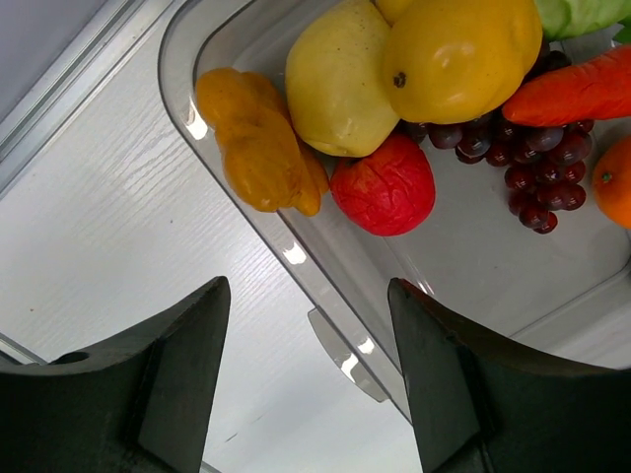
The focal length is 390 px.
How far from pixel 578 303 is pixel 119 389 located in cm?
40.8

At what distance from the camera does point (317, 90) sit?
0.204 m

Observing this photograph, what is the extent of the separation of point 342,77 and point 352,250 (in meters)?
0.148

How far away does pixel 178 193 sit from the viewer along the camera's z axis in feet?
0.945

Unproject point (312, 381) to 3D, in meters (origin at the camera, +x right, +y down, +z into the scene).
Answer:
(-0.005, 0.134, 0.362)

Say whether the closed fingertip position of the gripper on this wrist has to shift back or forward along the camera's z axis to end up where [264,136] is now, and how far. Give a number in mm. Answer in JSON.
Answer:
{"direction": "forward", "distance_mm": 24}

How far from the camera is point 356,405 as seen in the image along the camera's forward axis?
37.8 cm

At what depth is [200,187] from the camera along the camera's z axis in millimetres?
288

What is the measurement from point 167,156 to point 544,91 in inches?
9.43

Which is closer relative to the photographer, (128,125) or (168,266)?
(128,125)

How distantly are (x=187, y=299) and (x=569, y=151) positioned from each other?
24.0 centimetres

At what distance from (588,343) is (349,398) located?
0.244 meters

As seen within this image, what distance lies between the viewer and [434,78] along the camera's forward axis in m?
0.163

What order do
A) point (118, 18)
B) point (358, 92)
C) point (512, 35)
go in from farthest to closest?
point (118, 18)
point (358, 92)
point (512, 35)

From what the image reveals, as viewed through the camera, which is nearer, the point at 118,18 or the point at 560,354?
the point at 118,18

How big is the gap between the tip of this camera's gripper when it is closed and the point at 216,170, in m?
0.084

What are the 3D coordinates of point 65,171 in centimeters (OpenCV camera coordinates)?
(-18.1, -4.9, 27.4)

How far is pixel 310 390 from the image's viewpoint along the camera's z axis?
1.200 ft

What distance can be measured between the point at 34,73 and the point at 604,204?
41.1 centimetres

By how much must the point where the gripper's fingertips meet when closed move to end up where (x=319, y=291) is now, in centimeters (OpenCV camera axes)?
(0.4, 1.1, 7.9)

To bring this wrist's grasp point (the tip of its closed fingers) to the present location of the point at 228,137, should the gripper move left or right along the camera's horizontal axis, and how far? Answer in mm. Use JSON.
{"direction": "left", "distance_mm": 35}

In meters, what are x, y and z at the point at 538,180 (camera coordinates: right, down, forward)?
(0.153, -0.041, 0.263)

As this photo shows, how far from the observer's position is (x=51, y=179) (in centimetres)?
27.5

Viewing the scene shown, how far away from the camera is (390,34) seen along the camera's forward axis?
0.176 meters

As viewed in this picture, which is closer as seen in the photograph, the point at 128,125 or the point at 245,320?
the point at 128,125

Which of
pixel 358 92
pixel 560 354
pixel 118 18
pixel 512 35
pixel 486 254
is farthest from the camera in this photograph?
pixel 560 354

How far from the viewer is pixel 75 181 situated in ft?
0.909
